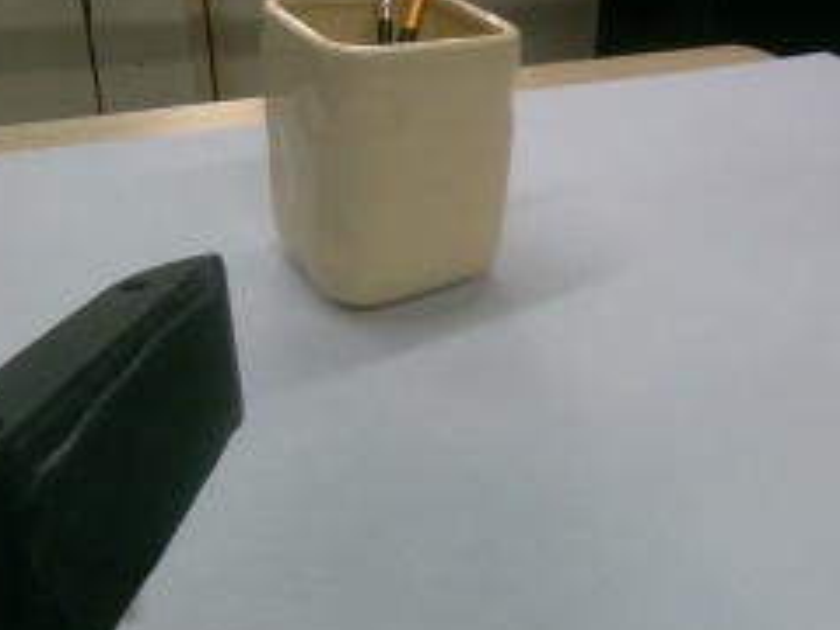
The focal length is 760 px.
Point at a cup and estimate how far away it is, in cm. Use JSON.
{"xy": [390, 113], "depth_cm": 26.2}
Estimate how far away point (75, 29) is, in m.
1.295
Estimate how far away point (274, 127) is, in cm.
29.9
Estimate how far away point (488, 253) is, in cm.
32.7
